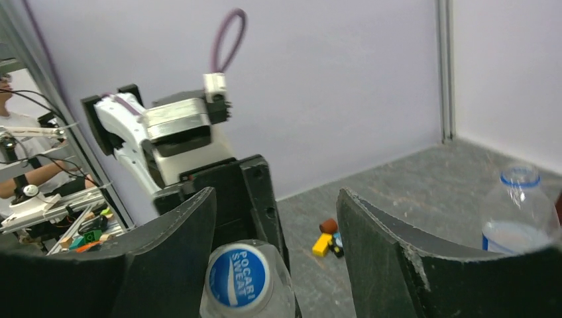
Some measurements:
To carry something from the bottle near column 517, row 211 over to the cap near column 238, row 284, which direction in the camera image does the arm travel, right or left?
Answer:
left
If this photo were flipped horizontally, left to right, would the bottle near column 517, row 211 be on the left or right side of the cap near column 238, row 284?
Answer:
left
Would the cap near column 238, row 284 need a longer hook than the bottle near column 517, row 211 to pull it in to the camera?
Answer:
no
